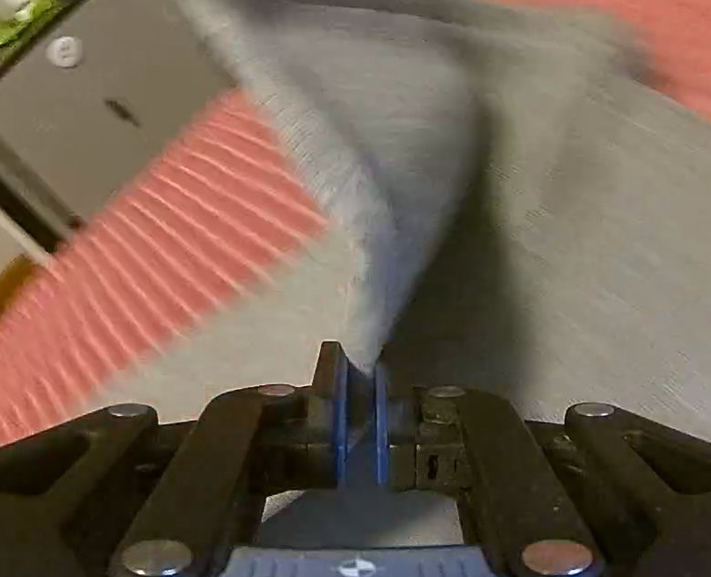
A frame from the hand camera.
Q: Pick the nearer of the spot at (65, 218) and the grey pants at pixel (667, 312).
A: grey pants at pixel (667, 312)
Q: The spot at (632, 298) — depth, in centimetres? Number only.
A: 18.8
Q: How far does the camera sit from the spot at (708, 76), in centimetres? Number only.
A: 23.0
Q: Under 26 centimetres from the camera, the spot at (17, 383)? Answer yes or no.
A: no
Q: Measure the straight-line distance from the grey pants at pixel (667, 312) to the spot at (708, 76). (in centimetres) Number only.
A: 11.2
